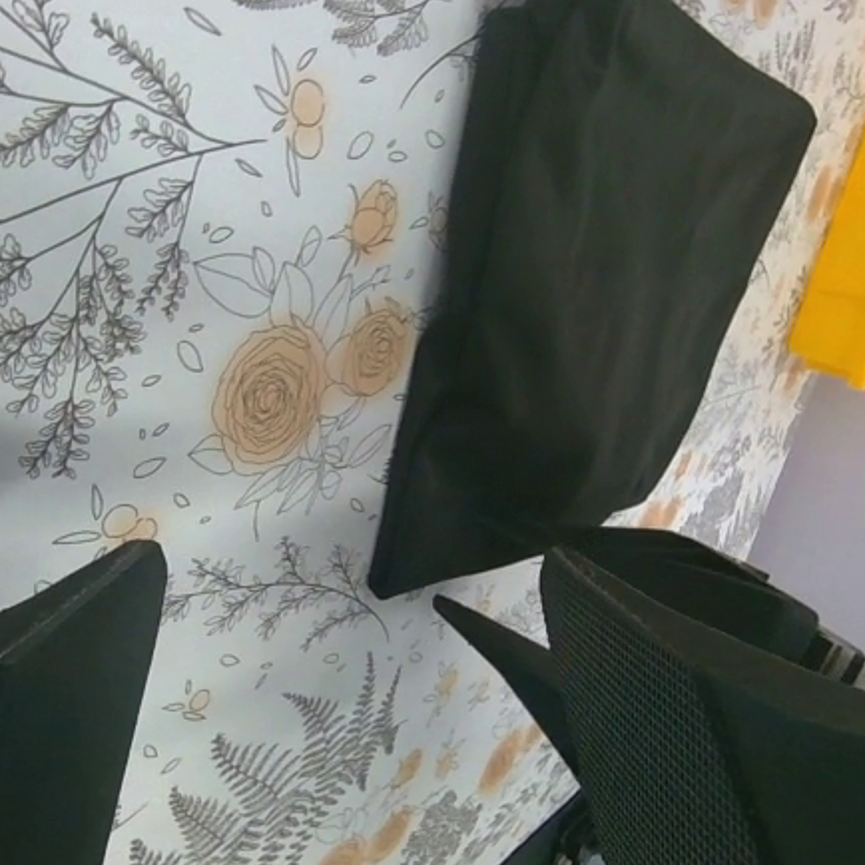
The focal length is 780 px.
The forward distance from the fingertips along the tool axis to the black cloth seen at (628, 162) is 0.164m.
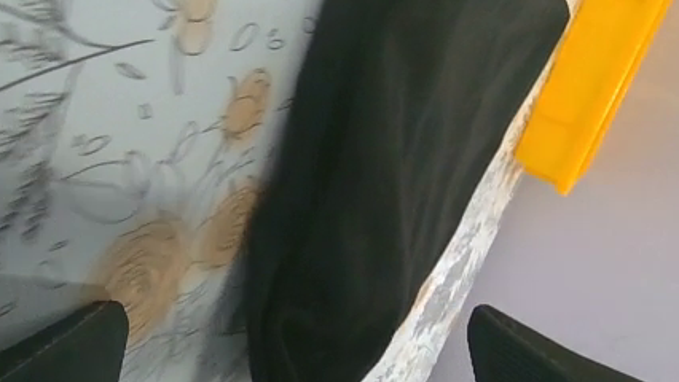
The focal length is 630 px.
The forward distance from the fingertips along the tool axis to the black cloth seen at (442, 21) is 0.083m.
